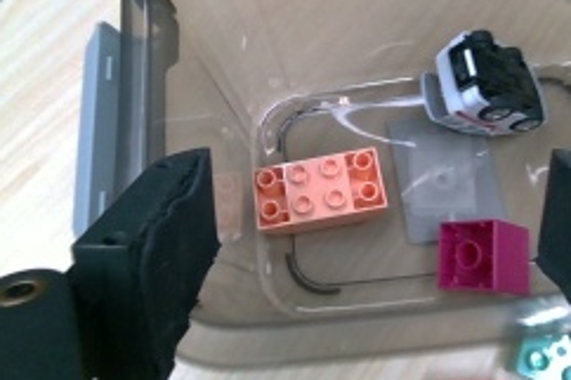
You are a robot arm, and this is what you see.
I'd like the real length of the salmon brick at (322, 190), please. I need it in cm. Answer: Looks like 6.1 cm.
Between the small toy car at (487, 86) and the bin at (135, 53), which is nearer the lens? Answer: That's the bin.
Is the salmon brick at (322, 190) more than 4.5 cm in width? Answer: No.
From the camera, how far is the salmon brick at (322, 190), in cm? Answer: Its depth is about 25.2 cm.
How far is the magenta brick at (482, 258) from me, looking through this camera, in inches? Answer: Around 9.2 in.
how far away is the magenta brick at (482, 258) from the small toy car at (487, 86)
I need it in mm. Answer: About 78 mm.
